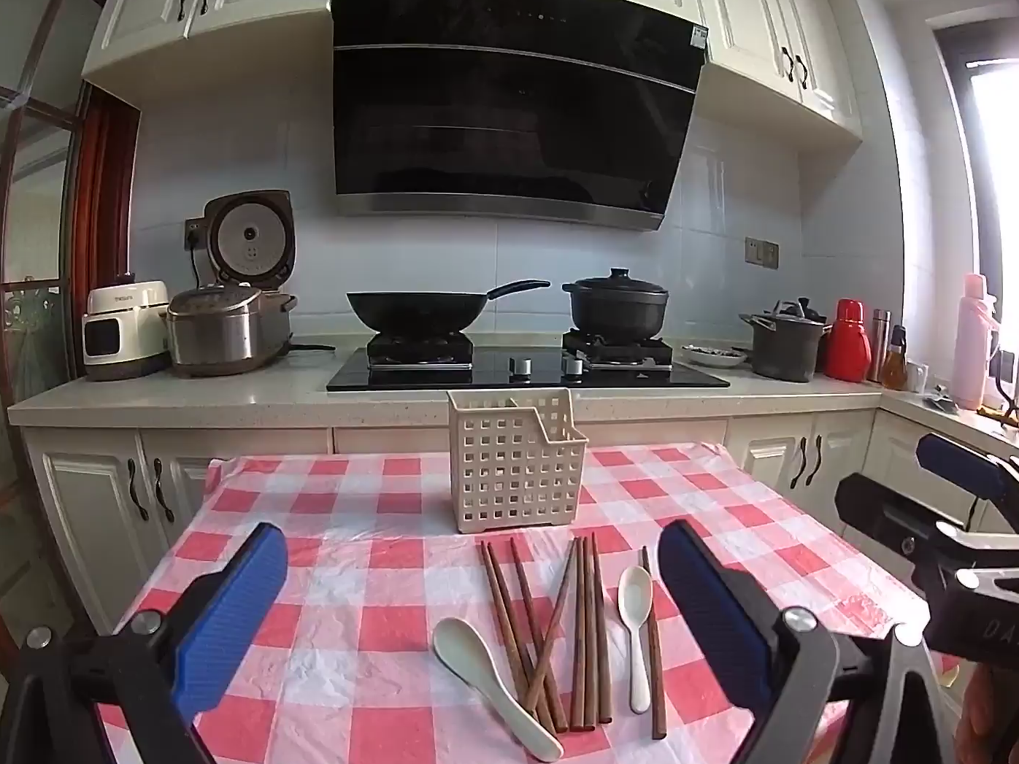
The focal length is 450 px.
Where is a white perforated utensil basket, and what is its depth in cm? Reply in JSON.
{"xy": [517, 449], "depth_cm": 47.9}
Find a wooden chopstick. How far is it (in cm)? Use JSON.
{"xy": [525, 594], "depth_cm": 39.0}
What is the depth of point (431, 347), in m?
0.918
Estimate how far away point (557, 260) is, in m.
1.262
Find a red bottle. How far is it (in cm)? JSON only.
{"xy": [850, 353], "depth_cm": 96.2}
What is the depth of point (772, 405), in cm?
78.8
